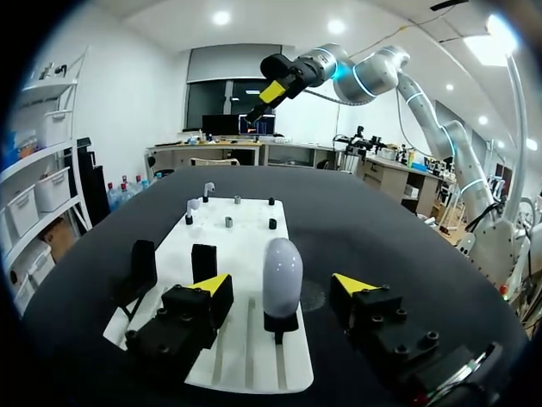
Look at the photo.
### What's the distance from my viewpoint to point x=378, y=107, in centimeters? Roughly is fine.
About 235 centimeters.

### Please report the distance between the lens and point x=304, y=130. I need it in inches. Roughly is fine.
About 103 inches.

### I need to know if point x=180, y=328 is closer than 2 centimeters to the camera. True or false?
False.

